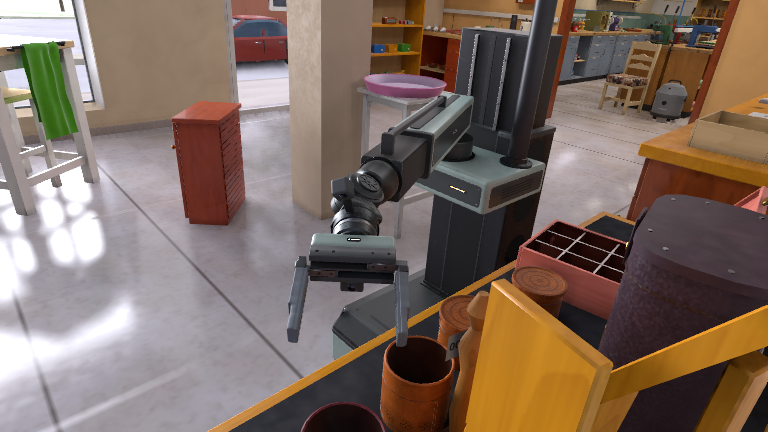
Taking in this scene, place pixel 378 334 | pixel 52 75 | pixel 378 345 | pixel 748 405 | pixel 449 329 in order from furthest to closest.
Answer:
pixel 52 75 → pixel 378 334 → pixel 378 345 → pixel 449 329 → pixel 748 405

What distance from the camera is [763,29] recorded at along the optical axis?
3958 mm

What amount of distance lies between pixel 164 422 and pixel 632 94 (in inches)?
274.24

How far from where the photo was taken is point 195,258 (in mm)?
2343

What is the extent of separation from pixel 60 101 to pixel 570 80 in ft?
25.600

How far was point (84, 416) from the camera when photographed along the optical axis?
1468 millimetres

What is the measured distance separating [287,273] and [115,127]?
9.398 feet

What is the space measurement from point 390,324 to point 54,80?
7.986 ft

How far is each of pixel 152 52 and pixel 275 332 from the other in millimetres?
3358

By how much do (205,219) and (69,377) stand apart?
1.186 meters

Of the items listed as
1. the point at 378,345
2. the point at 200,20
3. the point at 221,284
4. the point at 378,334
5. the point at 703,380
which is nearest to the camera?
the point at 703,380

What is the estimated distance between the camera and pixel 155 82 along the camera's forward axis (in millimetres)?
4213

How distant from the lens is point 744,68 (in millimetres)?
4117

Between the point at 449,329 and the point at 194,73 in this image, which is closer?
the point at 449,329

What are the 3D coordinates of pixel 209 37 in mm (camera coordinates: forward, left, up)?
(4391, 1653, 1691)

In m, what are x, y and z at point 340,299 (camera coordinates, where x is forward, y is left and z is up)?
(2.102, 0.197, -0.379)

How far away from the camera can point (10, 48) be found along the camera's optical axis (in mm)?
2387

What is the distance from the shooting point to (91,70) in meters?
4.031

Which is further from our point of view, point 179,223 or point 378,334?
point 179,223

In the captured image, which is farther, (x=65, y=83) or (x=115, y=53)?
(x=115, y=53)

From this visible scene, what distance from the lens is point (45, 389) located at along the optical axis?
155.4 cm

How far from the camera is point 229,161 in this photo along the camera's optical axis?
2629 mm

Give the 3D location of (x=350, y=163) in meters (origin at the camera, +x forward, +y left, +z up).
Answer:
(2.797, 0.202, 0.317)
